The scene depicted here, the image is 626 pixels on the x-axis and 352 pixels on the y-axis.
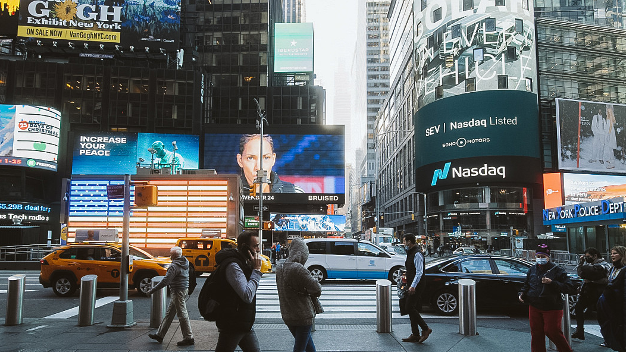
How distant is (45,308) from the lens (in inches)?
507

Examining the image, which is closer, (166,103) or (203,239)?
(203,239)

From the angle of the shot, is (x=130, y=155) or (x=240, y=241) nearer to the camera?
(x=240, y=241)

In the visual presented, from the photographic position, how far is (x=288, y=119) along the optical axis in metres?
76.6

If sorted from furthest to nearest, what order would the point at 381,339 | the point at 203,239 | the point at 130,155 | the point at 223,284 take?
1. the point at 130,155
2. the point at 203,239
3. the point at 381,339
4. the point at 223,284

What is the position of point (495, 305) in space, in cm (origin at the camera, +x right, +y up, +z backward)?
(451, -321, -1154)

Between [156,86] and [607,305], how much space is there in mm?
64830

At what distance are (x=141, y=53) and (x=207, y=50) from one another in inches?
652

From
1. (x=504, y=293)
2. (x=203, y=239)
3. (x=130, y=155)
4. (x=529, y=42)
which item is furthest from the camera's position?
(x=529, y=42)

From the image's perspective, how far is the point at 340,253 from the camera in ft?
61.9

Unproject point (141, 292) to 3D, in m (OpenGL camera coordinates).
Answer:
(-5.25, -3.60, -14.87)

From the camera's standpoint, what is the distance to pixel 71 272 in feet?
49.0

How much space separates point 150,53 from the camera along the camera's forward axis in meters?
63.7

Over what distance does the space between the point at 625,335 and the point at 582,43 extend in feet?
269

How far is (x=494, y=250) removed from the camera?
6168 cm

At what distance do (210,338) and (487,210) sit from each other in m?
62.6

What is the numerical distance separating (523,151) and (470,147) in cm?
727

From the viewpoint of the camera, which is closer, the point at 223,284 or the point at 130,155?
the point at 223,284

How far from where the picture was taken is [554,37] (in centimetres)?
7167

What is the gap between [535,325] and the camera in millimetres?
6595

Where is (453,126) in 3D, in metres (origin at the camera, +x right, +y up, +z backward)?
(20.39, 7.22, -68.19)

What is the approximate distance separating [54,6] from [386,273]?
56.8 m

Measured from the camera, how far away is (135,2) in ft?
194
